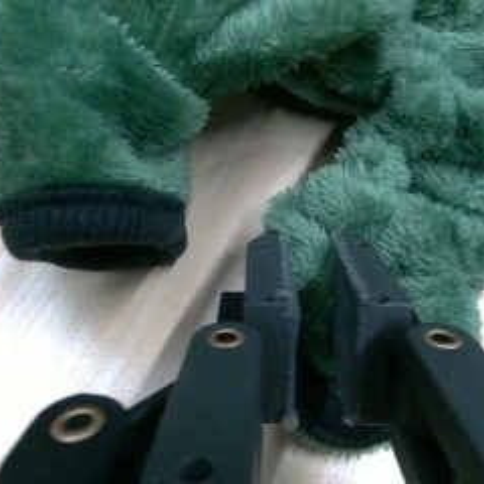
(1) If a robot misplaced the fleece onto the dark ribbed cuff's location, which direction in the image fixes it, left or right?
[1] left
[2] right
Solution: 2
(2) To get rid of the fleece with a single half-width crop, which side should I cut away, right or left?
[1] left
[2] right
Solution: 2
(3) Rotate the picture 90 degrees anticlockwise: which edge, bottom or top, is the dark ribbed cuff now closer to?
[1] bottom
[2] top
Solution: 1
